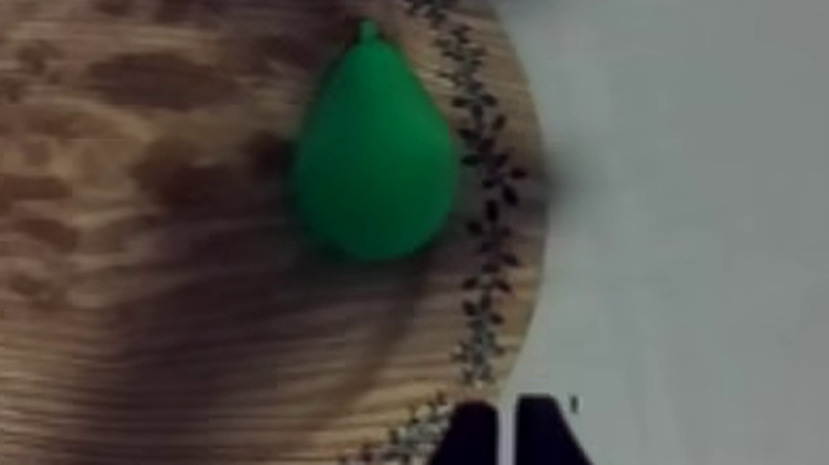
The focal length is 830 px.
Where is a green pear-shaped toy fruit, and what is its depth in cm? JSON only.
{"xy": [378, 161], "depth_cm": 28.0}
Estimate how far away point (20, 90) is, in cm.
27.9
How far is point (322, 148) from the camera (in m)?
0.283
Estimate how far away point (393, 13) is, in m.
0.322
